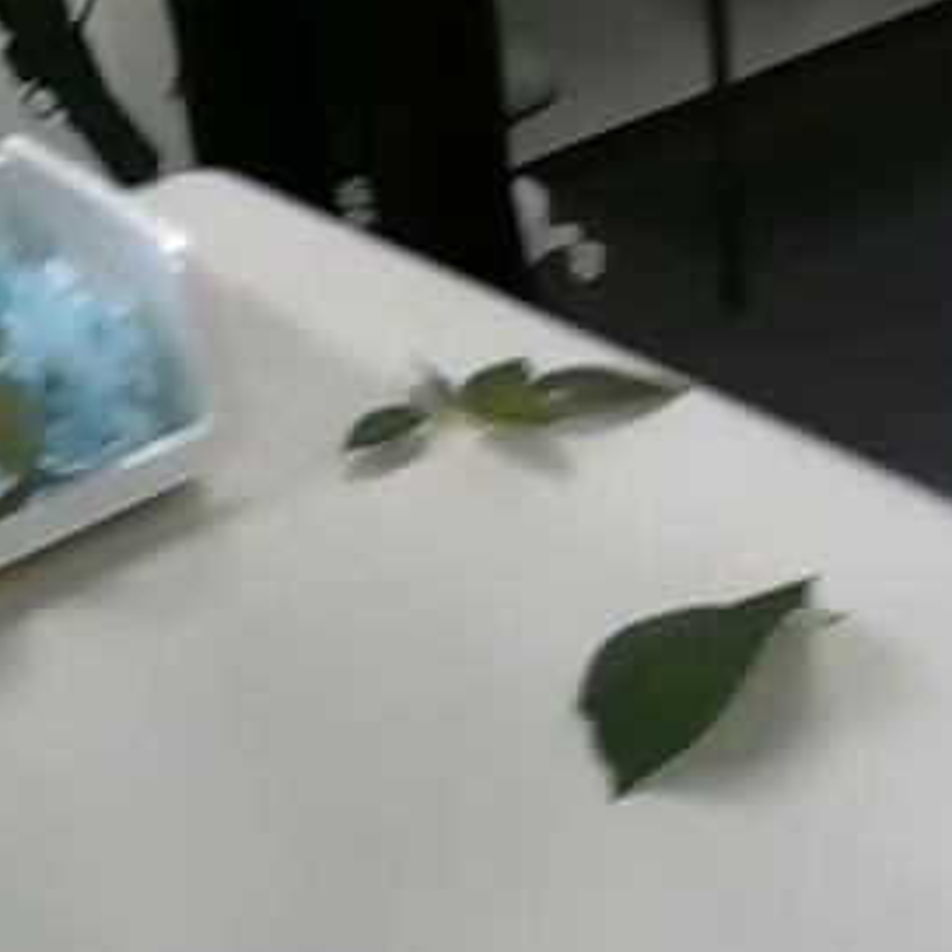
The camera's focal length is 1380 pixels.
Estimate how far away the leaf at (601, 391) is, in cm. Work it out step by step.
Physical size ≈ 6.3 cm
Endpoints: (548, 396), (684, 385)
Apparent size = √((684 − 548)² + (396 − 385)²) = 136 px
Depth = focal length × physical size / apparent size = 1380 × 6.3 / 136 = 63.9 cm
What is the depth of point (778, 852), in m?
0.412
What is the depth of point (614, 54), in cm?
273.5
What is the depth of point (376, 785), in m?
0.467
